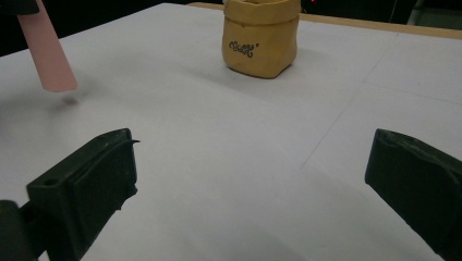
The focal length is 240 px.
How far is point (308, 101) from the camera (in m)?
0.220
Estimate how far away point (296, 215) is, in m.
0.138
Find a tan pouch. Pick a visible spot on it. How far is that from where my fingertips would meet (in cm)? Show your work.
Where the fingertips would meet: at (249, 144), depth ≈ 11.2 cm
Tan pouch: at (260, 36), depth ≈ 22.9 cm
Ahead = object depth - fingertip depth = 22.9 - 11.2 = 11.7 cm
Right of the fingertips ≈ 2.1 cm
Down from the fingertips ≈ -9.8 cm
Distance = √(ahead² + right² + down²) = √(11.7² + 2.1² + (-9.8)²) = 15.4 cm
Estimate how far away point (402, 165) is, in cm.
7.2
